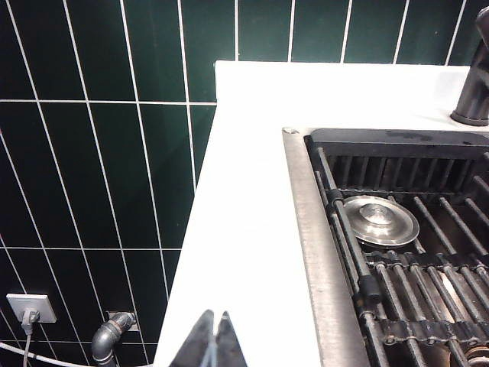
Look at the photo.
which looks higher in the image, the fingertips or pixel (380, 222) pixel (380, 222)
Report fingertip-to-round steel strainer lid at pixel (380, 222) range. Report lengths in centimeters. 30.4 cm
